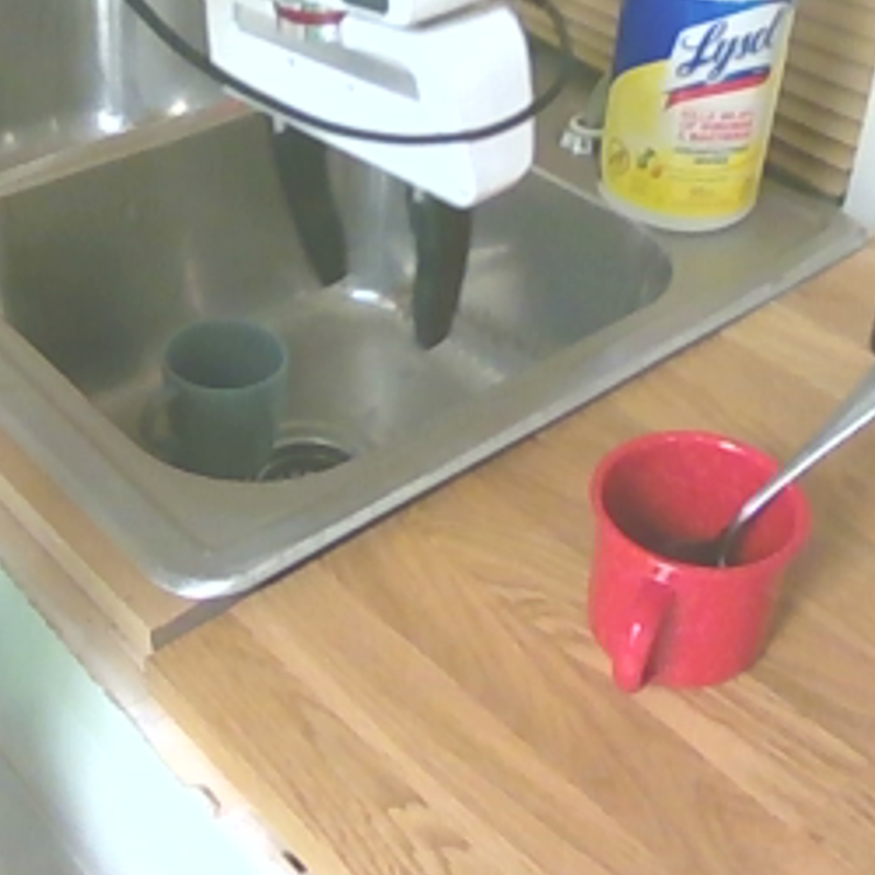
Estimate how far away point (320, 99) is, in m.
0.622
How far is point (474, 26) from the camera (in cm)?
53.4
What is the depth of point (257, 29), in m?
0.644
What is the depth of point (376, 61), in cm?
57.7
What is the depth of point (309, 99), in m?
0.629
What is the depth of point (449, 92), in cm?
53.3
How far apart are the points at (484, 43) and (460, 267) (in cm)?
12.7
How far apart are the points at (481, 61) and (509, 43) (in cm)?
1.6
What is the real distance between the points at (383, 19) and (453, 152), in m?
0.059
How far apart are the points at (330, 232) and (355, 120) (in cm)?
10.7
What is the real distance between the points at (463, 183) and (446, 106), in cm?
3.5
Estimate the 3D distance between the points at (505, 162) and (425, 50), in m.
0.059
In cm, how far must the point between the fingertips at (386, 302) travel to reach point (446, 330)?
4.8
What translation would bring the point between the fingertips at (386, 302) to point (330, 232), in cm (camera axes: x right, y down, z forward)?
-2.8, -3.6, 1.4
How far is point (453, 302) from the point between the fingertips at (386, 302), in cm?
5.4
